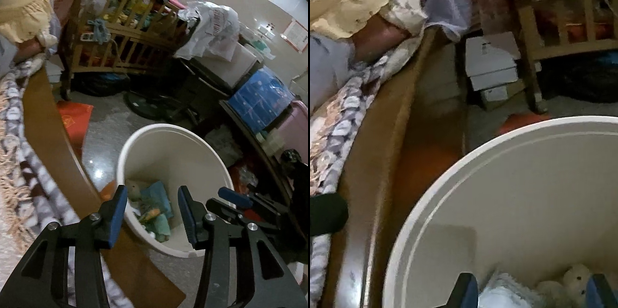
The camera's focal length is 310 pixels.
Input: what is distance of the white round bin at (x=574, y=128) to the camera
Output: 25.2 cm or so.
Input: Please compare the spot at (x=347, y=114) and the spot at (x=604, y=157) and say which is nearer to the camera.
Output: The spot at (x=604, y=157) is in front.
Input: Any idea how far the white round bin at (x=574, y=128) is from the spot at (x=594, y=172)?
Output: My estimate is 5.1 cm.
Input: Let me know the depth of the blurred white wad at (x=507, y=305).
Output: Roughly 28.1 cm.
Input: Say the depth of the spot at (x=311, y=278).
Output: Roughly 21.0 cm from the viewpoint.
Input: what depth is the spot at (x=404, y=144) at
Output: The depth is 35.2 cm.
